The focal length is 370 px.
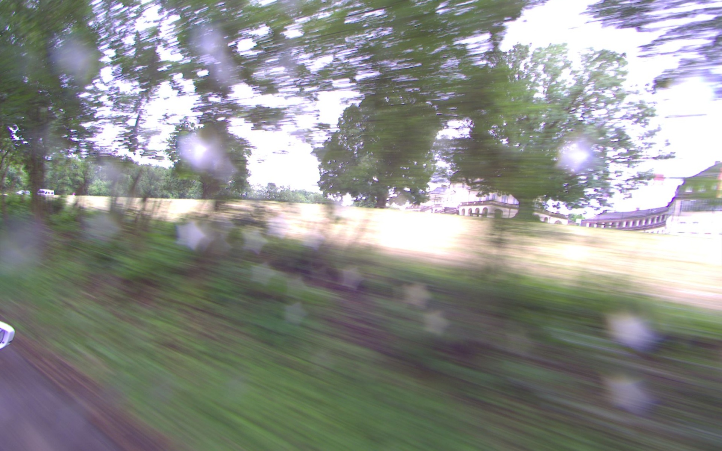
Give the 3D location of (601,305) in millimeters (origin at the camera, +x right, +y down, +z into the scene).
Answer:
(3429, 964, 5317)

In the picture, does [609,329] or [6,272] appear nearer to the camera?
[609,329]

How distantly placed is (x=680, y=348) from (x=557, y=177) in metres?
2.47

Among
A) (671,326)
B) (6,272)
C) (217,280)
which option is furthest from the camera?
(6,272)

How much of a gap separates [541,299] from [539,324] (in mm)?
1028

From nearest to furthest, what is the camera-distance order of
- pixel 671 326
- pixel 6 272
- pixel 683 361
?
pixel 683 361
pixel 671 326
pixel 6 272

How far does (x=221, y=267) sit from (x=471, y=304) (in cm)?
439

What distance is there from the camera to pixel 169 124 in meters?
11.6

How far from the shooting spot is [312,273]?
712 centimetres

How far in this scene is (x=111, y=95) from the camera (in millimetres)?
8069

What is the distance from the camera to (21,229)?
11.7 meters

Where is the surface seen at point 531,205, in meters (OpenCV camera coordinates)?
(2.52, -0.44, 5.54)

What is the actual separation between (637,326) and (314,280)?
16.1ft

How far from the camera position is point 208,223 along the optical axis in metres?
5.64

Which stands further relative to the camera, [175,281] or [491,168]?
[175,281]

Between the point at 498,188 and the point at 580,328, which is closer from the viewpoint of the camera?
the point at 498,188

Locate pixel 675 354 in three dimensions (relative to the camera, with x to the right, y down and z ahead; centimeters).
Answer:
(376, 138, 447)

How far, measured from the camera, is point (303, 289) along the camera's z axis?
633 cm

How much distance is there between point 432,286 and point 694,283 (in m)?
8.30

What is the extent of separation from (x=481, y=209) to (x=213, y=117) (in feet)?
13.5

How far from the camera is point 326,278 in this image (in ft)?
22.7

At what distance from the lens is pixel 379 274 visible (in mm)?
7671

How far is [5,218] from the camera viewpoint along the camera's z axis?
1175cm
